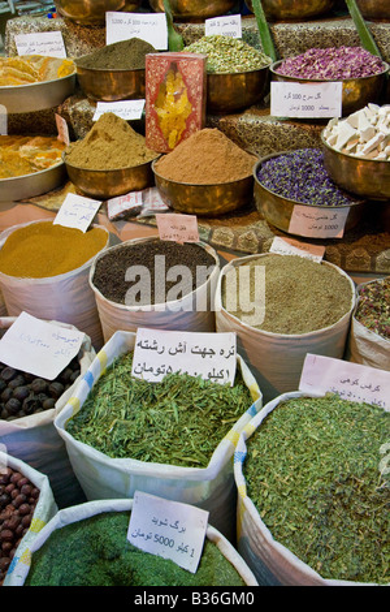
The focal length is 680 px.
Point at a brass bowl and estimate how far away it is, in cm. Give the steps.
Position in the image: (285, 206)
Endpoints: (255, 194), (358, 222)
Apparent size = sqrt((358 - 255)^2 + (222 - 194)^2) = 107 px
Real size ≈ 26.2 cm
Distance = focal length * real size / apparent size = 680 * 26.2 / 107 = 166.5 cm
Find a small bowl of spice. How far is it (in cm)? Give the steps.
Position in the image: (300, 192)
Endpoints: (254, 172), (362, 215)
Apparent size = sqrt((362 - 254)^2 + (215 - 172)^2) = 116 px
Real size ≈ 28.8 cm
Distance = focal length * real size / apparent size = 680 * 28.8 / 116 = 168.8 cm
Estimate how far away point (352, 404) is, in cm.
140.3
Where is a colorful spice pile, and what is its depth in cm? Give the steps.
Position in the image: (118, 559)
Endpoints: (33, 554), (238, 574)
Apparent size = sqrt((238 - 33)^2 + (574 - 554)^2) = 206 px
Real size ≈ 37.6 cm
Distance = focal length * real size / apparent size = 680 * 37.6 / 206 = 124.1 cm
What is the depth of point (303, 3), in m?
1.975
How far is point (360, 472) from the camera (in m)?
1.249
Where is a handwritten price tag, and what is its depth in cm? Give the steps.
Position in the image: (185, 354)
Endpoints: (134, 352), (235, 357)
Apparent size = sqrt((235 - 134)^2 + (357 - 352)^2) = 101 px
Real size ≈ 22.6 cm
Distance = focal length * real size / apparent size = 680 * 22.6 / 101 = 152.2 cm
